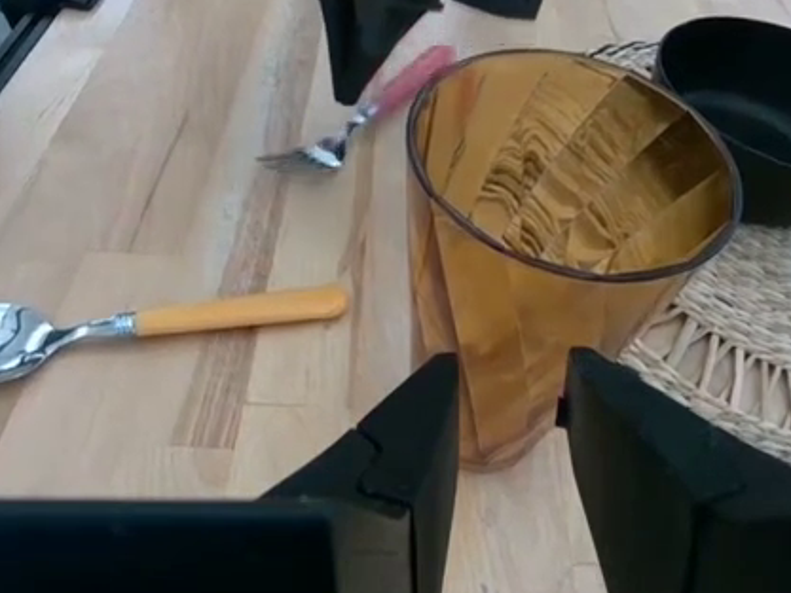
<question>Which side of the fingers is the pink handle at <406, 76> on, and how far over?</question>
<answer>Probably 0.039m left.</answer>
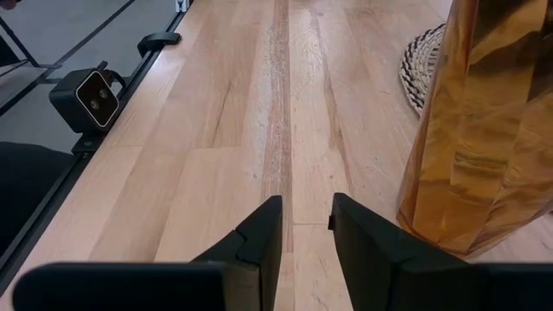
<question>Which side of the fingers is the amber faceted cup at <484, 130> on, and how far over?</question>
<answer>Probably 0.078m right.</answer>
